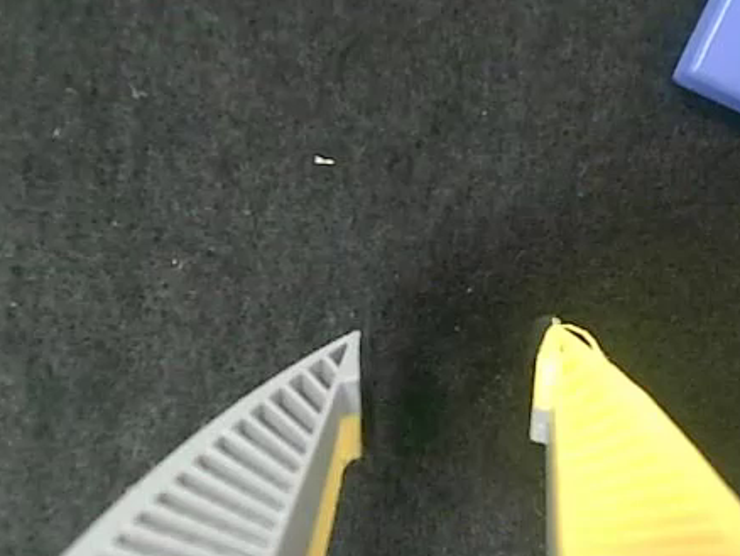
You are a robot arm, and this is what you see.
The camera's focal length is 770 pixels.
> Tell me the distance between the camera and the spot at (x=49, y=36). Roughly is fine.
about 133 mm
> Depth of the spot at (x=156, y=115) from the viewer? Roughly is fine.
about 134 mm
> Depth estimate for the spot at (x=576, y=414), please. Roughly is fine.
about 113 mm
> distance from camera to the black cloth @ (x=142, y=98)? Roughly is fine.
about 133 mm
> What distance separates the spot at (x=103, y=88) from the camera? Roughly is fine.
about 134 mm
